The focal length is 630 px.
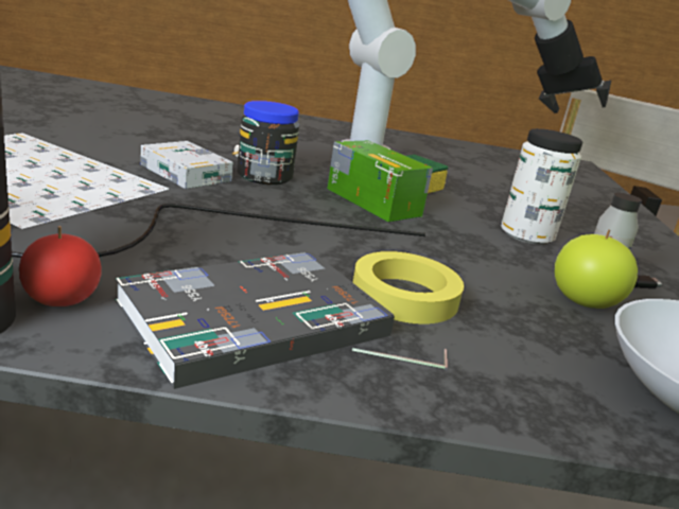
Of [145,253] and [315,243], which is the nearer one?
[145,253]

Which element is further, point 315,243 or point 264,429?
point 315,243

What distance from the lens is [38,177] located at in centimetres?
79.0

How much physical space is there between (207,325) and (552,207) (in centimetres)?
50.5

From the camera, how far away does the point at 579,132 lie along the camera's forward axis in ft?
6.133

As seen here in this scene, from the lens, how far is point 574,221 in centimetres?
95.8

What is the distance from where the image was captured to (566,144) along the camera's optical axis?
2.565 ft

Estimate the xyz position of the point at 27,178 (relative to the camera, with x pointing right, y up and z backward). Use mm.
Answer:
(-385, 93, -781)

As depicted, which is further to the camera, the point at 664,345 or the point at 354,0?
the point at 354,0

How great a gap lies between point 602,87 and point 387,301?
878 millimetres

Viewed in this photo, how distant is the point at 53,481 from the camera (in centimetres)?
132.2

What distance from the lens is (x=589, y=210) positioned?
3.354ft

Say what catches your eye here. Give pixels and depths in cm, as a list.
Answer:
- hex key (406, 360): 52.9 cm
- book (247, 315): 51.8 cm
- jar (541, 186): 80.3 cm

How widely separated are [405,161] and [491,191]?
0.819ft

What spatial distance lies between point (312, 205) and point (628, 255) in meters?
0.393

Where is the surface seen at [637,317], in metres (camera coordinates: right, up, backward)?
(0.277, -0.059, -0.589)

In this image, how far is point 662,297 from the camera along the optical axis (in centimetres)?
73.9

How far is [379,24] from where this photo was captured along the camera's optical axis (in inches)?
36.62
